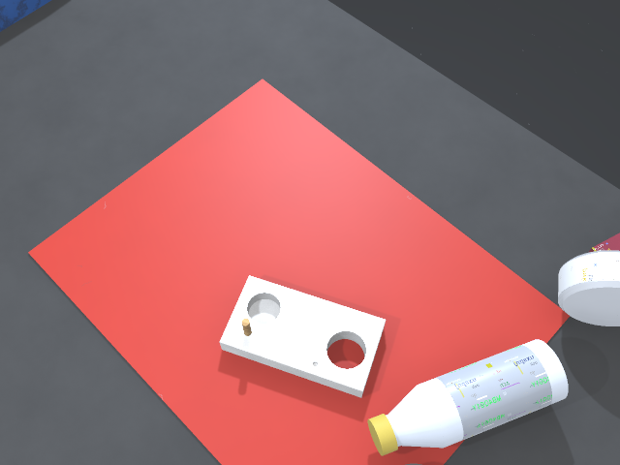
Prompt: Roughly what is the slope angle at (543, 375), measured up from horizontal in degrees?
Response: 17

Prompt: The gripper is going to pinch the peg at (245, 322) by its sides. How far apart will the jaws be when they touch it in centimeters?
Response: 0.7

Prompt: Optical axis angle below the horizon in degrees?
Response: 60

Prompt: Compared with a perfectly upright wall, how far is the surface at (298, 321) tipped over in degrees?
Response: 90

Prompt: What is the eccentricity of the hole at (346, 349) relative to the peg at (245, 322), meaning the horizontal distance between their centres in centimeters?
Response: 8.8

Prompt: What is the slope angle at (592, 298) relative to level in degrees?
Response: 90

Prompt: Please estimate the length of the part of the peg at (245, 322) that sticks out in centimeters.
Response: 2.4

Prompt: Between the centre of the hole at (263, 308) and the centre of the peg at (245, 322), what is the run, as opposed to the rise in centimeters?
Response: 2.7

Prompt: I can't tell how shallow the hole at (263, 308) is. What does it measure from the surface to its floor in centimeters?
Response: 1.4

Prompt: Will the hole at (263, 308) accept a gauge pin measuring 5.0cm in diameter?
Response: No

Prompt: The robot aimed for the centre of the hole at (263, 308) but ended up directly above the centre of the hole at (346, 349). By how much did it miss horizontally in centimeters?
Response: 8.3

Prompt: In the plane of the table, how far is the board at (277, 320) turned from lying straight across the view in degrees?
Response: 20

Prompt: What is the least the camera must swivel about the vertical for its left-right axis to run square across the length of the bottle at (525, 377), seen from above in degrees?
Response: 69

